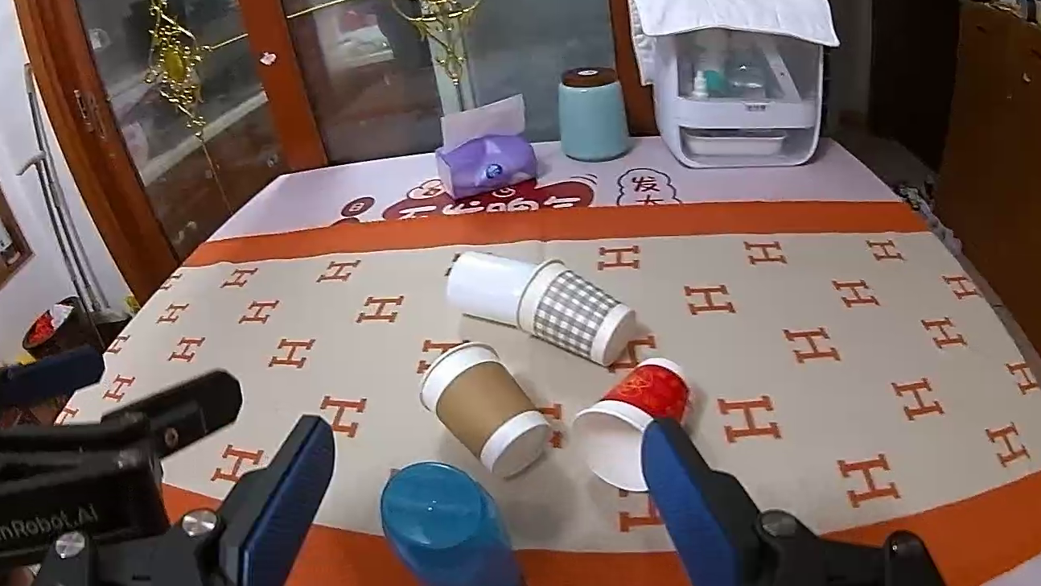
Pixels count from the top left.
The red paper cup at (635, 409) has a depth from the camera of 291 millimetres.
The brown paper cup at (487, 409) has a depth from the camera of 326 millimetres.
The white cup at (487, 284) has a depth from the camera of 453 millimetres.
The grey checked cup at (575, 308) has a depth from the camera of 394 millimetres.
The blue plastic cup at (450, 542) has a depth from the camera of 209 millimetres.
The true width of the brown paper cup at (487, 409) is 59 millimetres.
